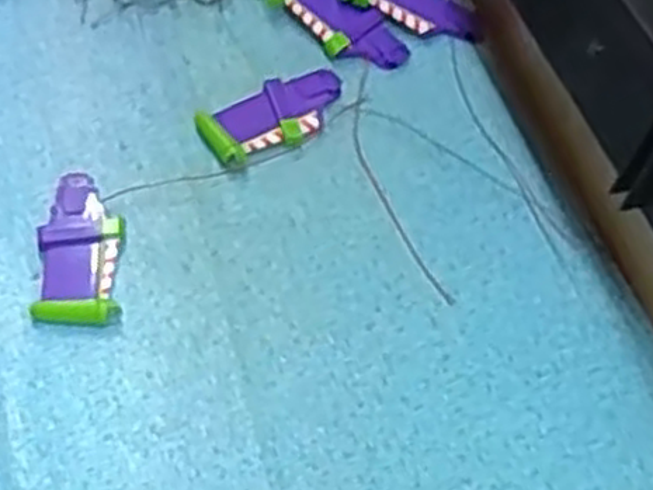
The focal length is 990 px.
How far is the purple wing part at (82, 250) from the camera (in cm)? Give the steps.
Edges: (86, 175), (73, 326)
True size ≈ 7.9 cm
Size in pixels = √((86 - 73)² + (326 - 175)²) = 152 px
Depth = focal length · true size / size in pixels = 990 · 7.9 / 152 = 51.5 cm
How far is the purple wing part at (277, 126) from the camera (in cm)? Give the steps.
Edges: (207, 148), (341, 85)
True size ≈ 8.5 cm
Size in pixels = √((341 - 207)² + (148 - 85)²) = 148 px
Depth = focal length · true size / size in pixels = 990 · 8.5 / 148 = 56.9 cm
